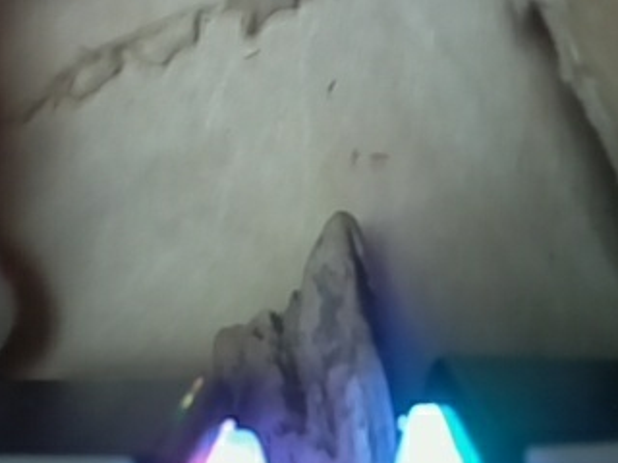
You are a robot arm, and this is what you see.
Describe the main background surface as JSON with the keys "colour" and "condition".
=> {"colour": "pale grey or off-white", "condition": "worn, with a few small dark marks and ragged edges"}
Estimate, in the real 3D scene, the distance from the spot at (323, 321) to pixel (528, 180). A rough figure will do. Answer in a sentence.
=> The direct distance between the spot at (323, 321) and pixel (528, 180) works out to 3 cm.
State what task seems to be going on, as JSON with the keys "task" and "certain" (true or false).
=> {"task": "gripping or approaching a rough, pointed grey object", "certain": false}
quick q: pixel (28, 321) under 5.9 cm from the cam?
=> no
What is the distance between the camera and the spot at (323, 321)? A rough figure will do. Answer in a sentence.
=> The depth at the spot at (323, 321) is 7 cm.
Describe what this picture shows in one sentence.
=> A dim, blurry close-up shows a rough, greyish object with a pointed tip in front of a pale, marked surface, with bright bluish-white glows at the bottom edge.
